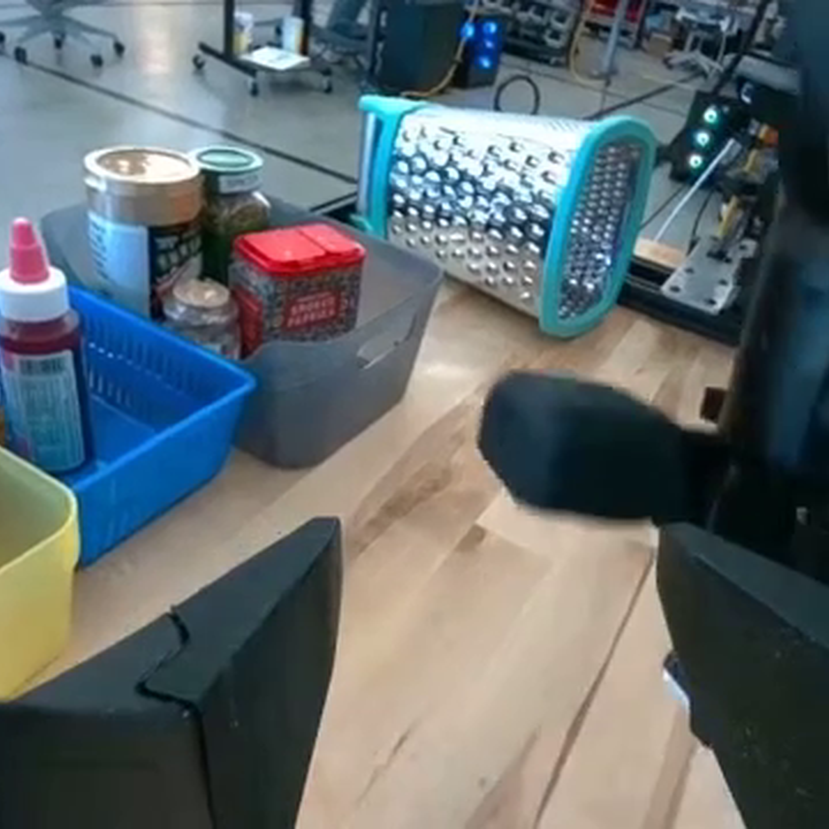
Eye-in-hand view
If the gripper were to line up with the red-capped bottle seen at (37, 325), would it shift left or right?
left

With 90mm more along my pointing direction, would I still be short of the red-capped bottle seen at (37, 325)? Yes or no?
yes

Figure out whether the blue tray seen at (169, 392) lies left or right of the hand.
left

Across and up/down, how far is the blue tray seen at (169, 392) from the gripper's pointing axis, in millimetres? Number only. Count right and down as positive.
(-146, 61)

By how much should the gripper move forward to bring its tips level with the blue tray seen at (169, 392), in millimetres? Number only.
265

